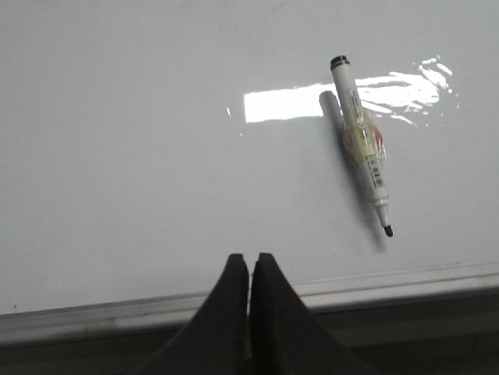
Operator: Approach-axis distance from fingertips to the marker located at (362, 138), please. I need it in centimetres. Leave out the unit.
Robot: 18.0
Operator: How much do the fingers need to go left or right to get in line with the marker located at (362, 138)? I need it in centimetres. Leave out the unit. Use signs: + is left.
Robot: -8.7
